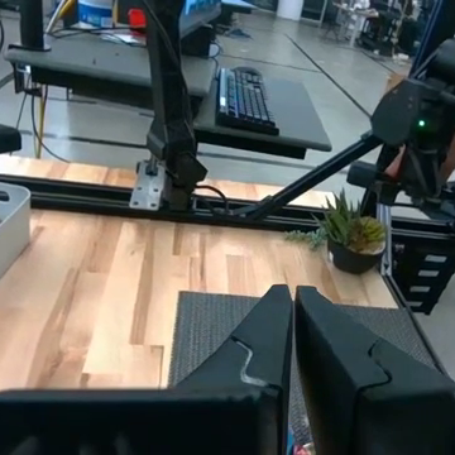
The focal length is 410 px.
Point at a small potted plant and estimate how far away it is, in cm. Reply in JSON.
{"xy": [354, 231], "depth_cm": 67.8}
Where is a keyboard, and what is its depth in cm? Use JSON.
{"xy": [244, 113], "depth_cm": 103.2}
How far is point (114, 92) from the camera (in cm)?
94.8
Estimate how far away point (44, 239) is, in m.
0.629
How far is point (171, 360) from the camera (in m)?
0.490
